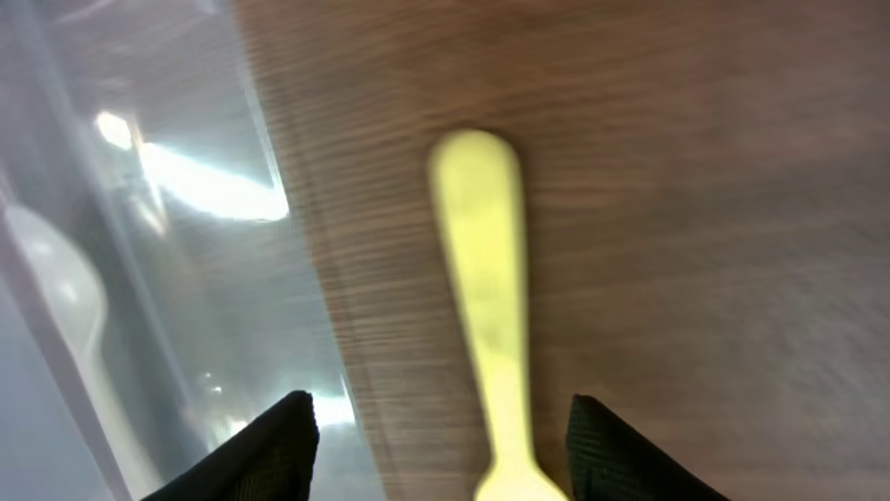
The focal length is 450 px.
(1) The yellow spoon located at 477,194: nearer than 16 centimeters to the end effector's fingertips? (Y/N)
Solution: Y
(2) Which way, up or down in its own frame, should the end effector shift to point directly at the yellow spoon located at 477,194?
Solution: up
